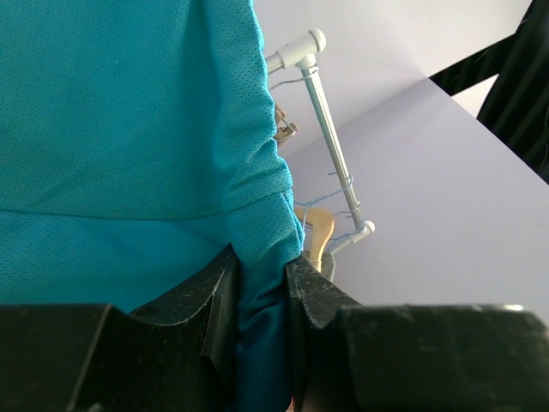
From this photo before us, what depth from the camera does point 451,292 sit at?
0.722m

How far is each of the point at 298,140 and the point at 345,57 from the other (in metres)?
0.256

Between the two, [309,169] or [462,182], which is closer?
[462,182]

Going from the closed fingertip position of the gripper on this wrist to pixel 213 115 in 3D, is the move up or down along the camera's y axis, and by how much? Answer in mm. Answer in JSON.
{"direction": "up", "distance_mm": 53}

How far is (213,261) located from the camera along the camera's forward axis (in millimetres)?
114

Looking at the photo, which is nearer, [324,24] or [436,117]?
[324,24]

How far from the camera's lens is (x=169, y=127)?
13.7 centimetres

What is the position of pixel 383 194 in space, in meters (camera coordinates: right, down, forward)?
(0.273, -0.042, 0.855)

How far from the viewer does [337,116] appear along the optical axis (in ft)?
3.054

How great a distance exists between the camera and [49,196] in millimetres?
128

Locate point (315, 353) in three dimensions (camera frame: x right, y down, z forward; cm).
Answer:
(0.4, 1.3, 3.1)

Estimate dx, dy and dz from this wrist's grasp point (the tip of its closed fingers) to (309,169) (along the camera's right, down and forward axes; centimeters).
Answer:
(9.7, -13.3, 80.0)

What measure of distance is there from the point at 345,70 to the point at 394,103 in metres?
0.223

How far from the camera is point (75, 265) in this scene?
0.133 metres

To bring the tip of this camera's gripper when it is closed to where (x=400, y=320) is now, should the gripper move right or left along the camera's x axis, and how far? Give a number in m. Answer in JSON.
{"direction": "right", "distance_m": 0.018}

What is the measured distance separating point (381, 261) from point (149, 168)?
0.733m

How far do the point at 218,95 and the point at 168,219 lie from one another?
0.183ft

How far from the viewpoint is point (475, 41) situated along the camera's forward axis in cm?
91.6

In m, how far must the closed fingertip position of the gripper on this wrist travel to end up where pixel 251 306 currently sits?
0.046

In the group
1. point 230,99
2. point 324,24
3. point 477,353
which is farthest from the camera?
point 324,24

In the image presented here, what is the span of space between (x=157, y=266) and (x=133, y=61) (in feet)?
0.270

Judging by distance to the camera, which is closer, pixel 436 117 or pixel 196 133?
pixel 196 133

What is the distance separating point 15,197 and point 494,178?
908 mm

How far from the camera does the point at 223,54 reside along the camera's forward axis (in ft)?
0.374

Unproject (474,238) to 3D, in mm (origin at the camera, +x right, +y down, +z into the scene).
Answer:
(446, 62, 751)

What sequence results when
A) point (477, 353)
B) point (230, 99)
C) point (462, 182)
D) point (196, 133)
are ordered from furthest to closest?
point (462, 182) → point (196, 133) → point (230, 99) → point (477, 353)

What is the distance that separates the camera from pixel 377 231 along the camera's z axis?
823mm
